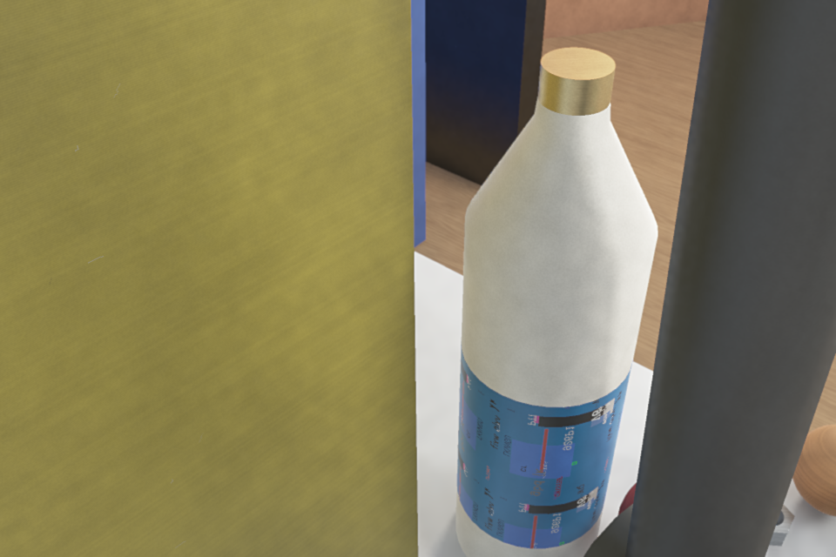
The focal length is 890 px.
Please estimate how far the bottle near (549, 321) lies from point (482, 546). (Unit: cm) 18.6
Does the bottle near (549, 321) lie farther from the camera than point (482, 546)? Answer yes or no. no
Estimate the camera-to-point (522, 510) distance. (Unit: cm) 47.7
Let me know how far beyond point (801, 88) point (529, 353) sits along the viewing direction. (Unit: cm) 20.6
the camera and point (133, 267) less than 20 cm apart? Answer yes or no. no
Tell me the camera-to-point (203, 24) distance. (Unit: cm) 25.7
